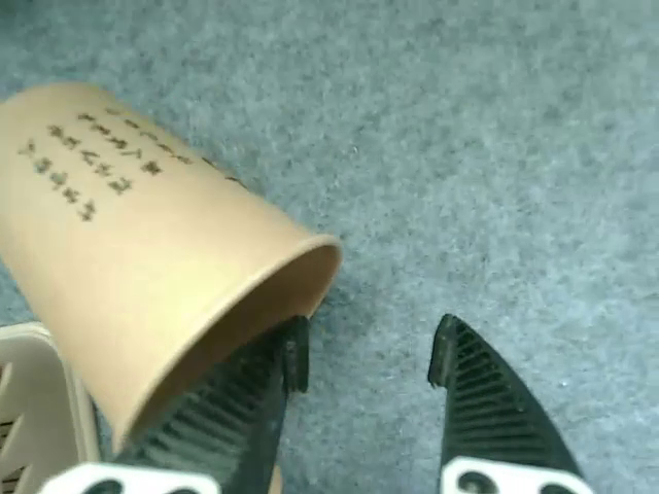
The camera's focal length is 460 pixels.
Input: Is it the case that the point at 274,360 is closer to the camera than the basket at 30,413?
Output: Yep
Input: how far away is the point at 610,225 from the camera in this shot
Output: Looks like 0.150 m.
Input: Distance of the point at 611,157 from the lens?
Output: Somewhere near 0.151 m.
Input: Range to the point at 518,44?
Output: 0.156 m or so.
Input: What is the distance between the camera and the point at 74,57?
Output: I'd say 0.178 m.
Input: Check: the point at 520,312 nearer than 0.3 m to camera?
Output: Yep
